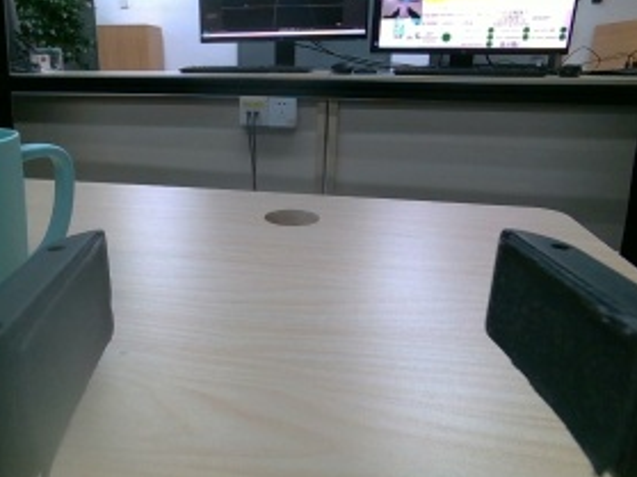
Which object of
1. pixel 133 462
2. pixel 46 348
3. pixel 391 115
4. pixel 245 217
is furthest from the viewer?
pixel 391 115

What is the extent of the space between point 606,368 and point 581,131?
1.493 metres

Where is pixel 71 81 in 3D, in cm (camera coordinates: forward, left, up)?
(125.5, 66.4, 42.5)

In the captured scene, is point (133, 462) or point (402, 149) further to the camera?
point (402, 149)

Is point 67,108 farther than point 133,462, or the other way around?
point 67,108

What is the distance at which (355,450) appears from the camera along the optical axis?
0.186 meters

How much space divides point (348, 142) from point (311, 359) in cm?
126.3

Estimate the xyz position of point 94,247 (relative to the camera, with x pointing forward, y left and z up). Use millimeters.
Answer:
(90, 43, -2)

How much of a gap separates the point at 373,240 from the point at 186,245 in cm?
14.6

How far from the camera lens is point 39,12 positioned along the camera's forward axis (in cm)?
198.2

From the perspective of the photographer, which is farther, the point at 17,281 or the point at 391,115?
the point at 391,115

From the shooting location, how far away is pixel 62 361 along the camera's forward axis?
0.239ft

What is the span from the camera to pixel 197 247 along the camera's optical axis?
1.215 ft

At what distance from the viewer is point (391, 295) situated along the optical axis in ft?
1.011

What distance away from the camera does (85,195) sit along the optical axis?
1.631 ft

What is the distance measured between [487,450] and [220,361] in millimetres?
117

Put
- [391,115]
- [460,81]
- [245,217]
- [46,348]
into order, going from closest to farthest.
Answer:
[46,348] < [245,217] < [460,81] < [391,115]

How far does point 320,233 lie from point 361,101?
3.537 feet

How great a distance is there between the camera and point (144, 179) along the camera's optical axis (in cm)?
152.0

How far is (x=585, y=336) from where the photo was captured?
0.069m

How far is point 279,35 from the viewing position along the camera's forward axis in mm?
1681

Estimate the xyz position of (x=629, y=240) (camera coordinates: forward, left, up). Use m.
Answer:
(1.099, -0.631, -0.004)

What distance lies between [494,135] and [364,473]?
1.358m
